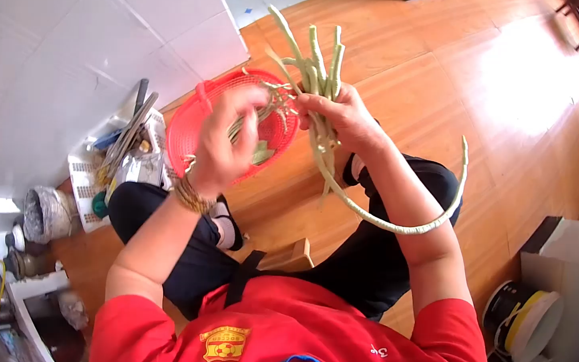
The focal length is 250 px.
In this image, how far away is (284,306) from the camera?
0.30 m

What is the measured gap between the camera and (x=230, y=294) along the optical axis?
38.4 centimetres

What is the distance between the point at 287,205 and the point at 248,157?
1.767 ft

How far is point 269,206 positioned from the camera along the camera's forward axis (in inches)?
31.69

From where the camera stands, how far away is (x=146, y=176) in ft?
2.14

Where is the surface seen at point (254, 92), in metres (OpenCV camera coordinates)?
(-0.039, -0.100, 0.263)

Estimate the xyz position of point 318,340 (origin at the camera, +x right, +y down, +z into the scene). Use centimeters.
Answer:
(3.2, 16.2, 21.0)

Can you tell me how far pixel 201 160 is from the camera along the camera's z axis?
0.26 metres

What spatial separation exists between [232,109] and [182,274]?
0.36 meters

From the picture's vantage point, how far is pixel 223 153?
0.843 ft

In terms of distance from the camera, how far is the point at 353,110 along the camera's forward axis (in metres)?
0.29

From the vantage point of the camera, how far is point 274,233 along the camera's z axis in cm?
80.9

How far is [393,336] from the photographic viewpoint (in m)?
0.22

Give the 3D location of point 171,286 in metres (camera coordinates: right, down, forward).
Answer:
(-0.230, 0.217, 0.422)
